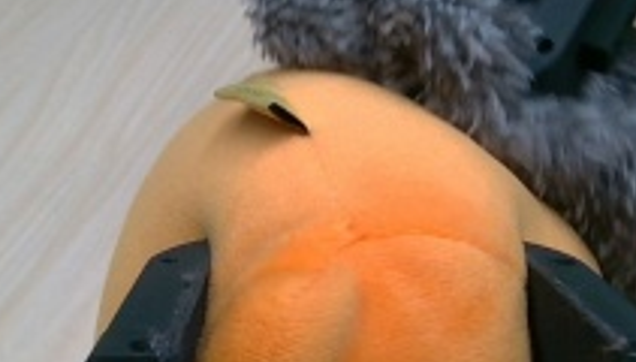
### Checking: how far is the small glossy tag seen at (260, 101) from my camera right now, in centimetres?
10.0cm

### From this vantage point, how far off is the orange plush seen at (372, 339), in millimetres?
78mm

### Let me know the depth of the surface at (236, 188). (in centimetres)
9.3cm

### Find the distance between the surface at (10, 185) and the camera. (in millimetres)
290mm

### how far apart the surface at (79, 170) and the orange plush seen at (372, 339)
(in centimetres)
24.6cm

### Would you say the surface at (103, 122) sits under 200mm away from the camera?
No

